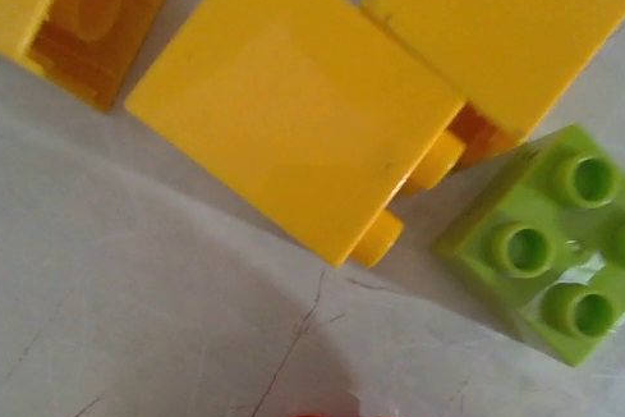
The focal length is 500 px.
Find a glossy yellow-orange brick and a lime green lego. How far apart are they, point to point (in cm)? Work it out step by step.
Glossy yellow-orange brick: pixel (280, 87), depth ~ 7.1 cm
Lime green lego: pixel (561, 244), depth ~ 8.8 cm
Gap in the image plane ~ 5.2 cm
Depth gap = 8.8 - 7.1 = 1.7 cm
Straight-line distance = sqrt(gap in the image plane**2 + depth gap**2) = sqrt(5.2**2 + 1.7**2) = 5.5 cm
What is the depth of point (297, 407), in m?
0.11
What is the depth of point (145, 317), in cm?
10.3
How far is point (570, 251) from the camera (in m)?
0.09
